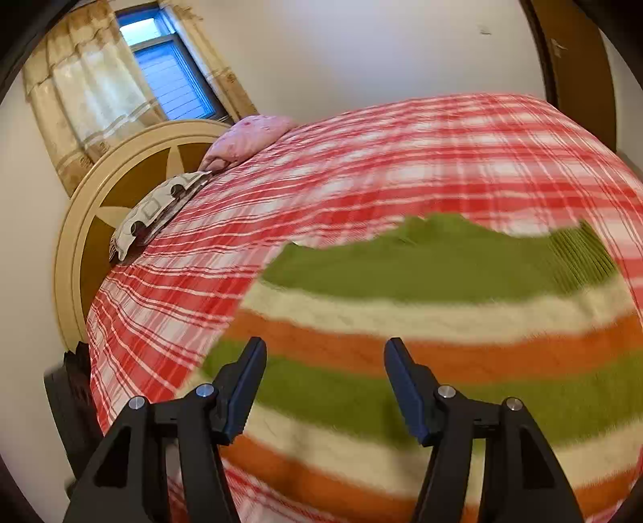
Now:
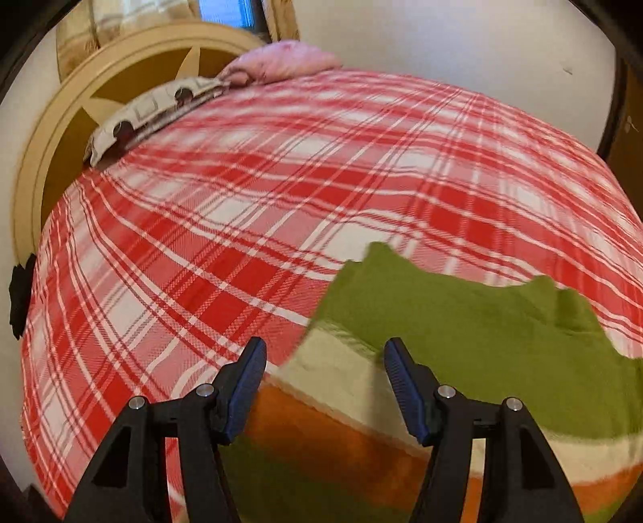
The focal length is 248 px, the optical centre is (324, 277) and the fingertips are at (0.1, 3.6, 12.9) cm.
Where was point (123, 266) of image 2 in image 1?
[167, 308]
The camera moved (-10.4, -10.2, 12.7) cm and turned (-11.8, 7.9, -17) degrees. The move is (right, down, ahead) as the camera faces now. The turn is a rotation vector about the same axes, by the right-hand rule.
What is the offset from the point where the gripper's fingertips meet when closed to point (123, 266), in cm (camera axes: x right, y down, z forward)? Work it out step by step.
Same point in image 1: (167, 308)
Lens distortion: significant, but it mostly cancels in the depth
Without the rotation = (167, 308) rotated by (11.8, -7.9, 17) degrees = (117, 199)
Parallax in y = 199 - 266 = -67 px
Pixels from centre = 199 - 277 = -78 px
Depth = (focal length * move down - pixels from centre * move ahead) / parallax = (248 * (-10.2) - (-78) * 12.7) / (-67) = (-2529.6 - (-990.6)) / (-67) = -1539 / (-67) = 23.0 cm
Right of the camera ≈ -24.6 cm
Down from the camera ≈ -1.3 cm
Offset = (right, down, depth) - fingertips = (-24.6, -1.3, 23.0) - (0.1, 3.6, 12.9) = (-24.7, -4.9, 10.1) cm
Is that point where the fingertips would close? no
